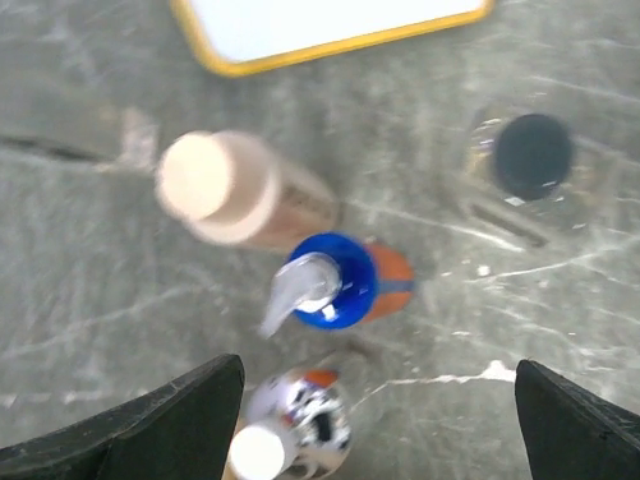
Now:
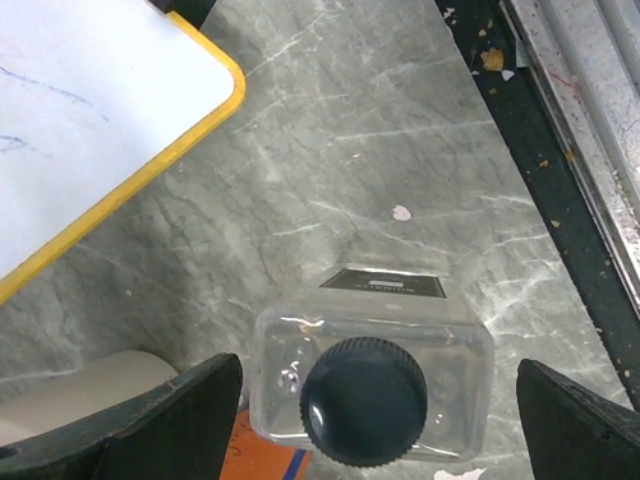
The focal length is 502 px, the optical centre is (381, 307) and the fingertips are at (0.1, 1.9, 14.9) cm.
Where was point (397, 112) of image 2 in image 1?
[584, 73]
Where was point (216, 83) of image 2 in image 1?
out of view
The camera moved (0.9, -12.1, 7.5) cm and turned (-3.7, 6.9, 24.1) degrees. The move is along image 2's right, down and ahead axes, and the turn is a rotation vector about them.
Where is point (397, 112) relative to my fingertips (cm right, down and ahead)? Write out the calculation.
Same point in image 1: (584, 73)
Lens distortion: small
With the camera's turn undone = (584, 73) rotated by (3.7, -6.9, -24.1) degrees = (406, -11)
Disparity in y = -11 − 112 = -123 px
Pixels from centre = -11 − 307 = -318 px
Depth = (focal length × move down − pixels from centre × move ahead) ÷ disparity = (502 × (-12.1) − (-318) × 7.5) ÷ (-123) = (-6074.2 − (-2385)) ÷ (-123) = -3689.2 ÷ (-123) = 30.0 cm
Right of the camera = (x − centre x) × depth ÷ focal length = (397 − 381) × 30.0 ÷ 502 = 1.0 cm
Down from the camera = (y − centre y) × depth ÷ focal length = (112 − 307) × 30.0 ÷ 502 = -11.7 cm
Offset = (right, down, depth) − fingertips = (1.0, -11.7, 30.0) − (0.1, 1.9, 14.9) = (0.9, -13.6, 15.1) cm
Between the fingers? no
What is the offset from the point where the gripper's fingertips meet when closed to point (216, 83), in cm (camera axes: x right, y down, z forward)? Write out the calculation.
Same point in image 1: out of view, so can't triangulate
Depth ≈ 25.8 cm
Right of the camera = (x − centre x) × depth ÷ focal length = (216 − 381) × 25.8 ÷ 502 = -8.5 cm
Down from the camera = (y − centre y) × depth ÷ focal length = (83 − 307) × 25.8 ÷ 502 = -11.5 cm
Offset = (right, down, depth) − fingertips = (-8.5, -11.5, 25.8) − (0.1, 1.9, 14.9) = (-8.6, -13.4, 10.9) cm
Between the fingers? no
